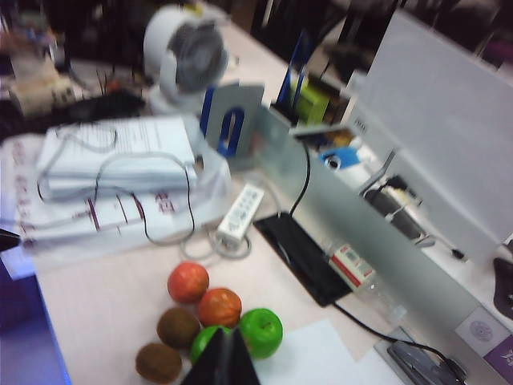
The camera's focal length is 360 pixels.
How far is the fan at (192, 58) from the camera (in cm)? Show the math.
True size ≈ 24.6 cm
Edge pixels: (144, 60), (228, 58)
Apparent size = √((228 − 144)² + (60 − 58)²) = 84 px
Distance = focal length × true size / apparent size = 360 × 24.6 / 84 = 105.4 cm
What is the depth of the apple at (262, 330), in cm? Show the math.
True size ≈ 7.5 cm
Edge pixels: (254, 310), (271, 353)
Apparent size = √((271 − 254)² + (353 − 310)²) = 46 px
Distance = focal length × true size / apparent size = 360 × 7.5 / 46 = 58.7 cm
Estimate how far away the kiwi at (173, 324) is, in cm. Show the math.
True size ≈ 6.6 cm
Edge pixels: (160, 317), (194, 337)
Apparent size = √((194 − 160)² + (337 − 317)²) = 39 px
Distance = focal length × true size / apparent size = 360 × 6.6 / 39 = 60.9 cm
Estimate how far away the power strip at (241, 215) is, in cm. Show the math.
True size ≈ 5.8 cm
Edge pixels: (229, 209), (251, 220)
Apparent size = √((251 − 229)² + (220 − 209)²) = 25 px
Distance = focal length × true size / apparent size = 360 × 5.8 / 25 = 83.5 cm
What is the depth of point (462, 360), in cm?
67.8
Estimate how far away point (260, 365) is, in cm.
62.9
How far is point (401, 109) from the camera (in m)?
0.878
